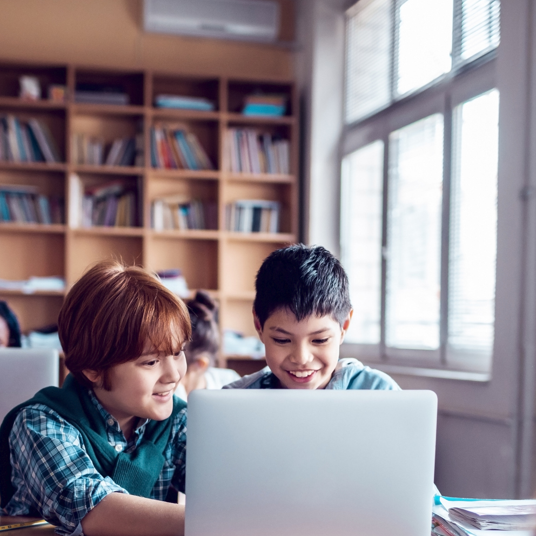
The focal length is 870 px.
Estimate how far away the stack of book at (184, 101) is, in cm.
487.5
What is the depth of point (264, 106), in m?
4.984
